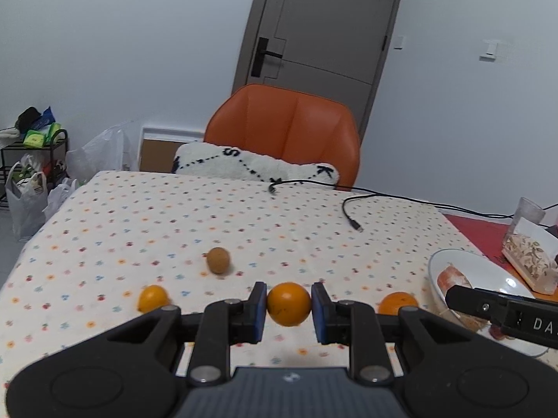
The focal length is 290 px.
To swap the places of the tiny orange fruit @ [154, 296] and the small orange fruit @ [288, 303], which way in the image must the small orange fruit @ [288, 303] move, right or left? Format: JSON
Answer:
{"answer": "left"}
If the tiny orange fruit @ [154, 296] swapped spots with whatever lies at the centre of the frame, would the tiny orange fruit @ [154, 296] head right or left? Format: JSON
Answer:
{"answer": "right"}
